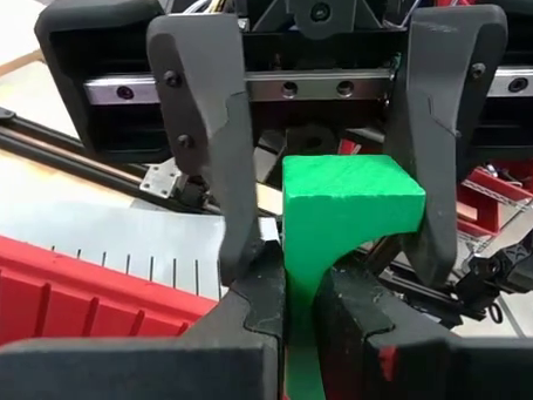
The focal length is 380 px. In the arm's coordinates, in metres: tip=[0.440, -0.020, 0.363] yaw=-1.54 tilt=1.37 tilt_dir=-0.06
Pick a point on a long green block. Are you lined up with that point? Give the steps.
Long green block: pixel (353, 195)
Going straight down, the gripper lands at: (296, 258)
Offset right in the image ≈ -0.002 m
Offset up in the image ≈ -0.012 m, after correcting for the viewing angle (in raw pixels, the point is above the landing spot)
Image right, in the arm's axes = (cos(yaw), sin(yaw)) = (cos(-1.54), sin(-1.54)) = (0.031, -1.000)
Image up, in the arm's axes = (-sin(yaw), cos(yaw)) = (1.000, 0.031)
Move = offset right × image right + offset up × image up = -0.002 × (0.031, -1.000) + (-0.012) × (1.000, 0.031) = (-0.012, 0.002) m
Target = tip + move = (0.440, -0.020) + (-0.012, 0.002) = (0.428, -0.018) m
Length of the move = √((-0.012)² + 0.002²) = 0.012 m
Lined up (within 0.02 m)? 0.012 < 0.02, so yes
